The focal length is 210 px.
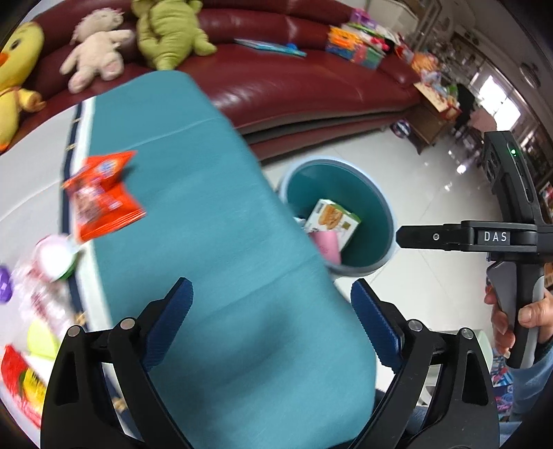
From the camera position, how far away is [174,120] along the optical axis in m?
0.263

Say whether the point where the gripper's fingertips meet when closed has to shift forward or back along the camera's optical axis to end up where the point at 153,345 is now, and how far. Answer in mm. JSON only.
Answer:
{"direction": "back", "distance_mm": 67}

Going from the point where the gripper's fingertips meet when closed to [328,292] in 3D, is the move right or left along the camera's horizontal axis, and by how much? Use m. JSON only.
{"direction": "right", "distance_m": 0.058}

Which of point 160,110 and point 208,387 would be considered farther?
point 160,110

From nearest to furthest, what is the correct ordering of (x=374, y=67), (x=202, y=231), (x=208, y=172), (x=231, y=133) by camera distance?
(x=202, y=231) → (x=208, y=172) → (x=231, y=133) → (x=374, y=67)

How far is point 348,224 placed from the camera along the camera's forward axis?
0.403 metres

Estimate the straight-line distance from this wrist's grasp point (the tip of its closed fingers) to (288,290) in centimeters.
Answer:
6.6

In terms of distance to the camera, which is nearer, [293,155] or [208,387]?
[208,387]

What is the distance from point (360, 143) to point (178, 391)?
1470 mm

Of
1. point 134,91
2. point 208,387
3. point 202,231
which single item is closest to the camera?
point 208,387

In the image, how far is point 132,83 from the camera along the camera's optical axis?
0.308 m

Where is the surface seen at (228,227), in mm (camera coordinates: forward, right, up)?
(206, -41, -2)

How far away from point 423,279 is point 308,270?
1.001m

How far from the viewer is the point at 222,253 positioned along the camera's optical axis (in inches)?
7.59

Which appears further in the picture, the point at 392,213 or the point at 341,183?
the point at 341,183

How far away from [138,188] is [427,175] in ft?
6.098

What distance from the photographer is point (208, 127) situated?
0.864ft

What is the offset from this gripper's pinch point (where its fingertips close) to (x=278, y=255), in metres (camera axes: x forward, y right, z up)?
(0.072, 0.008, 0.005)

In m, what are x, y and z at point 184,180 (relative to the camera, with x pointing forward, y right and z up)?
(0.219, -0.096, 0.049)

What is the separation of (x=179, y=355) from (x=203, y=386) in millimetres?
34

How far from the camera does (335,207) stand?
0.416 meters

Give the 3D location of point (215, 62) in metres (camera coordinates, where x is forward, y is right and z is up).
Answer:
(0.530, -0.178, 0.535)

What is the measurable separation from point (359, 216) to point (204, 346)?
0.406 meters

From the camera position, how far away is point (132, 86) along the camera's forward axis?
0.985 feet

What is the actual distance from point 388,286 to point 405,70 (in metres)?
1.502

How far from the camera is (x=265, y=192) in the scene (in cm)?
23.2

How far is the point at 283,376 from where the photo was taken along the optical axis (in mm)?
151
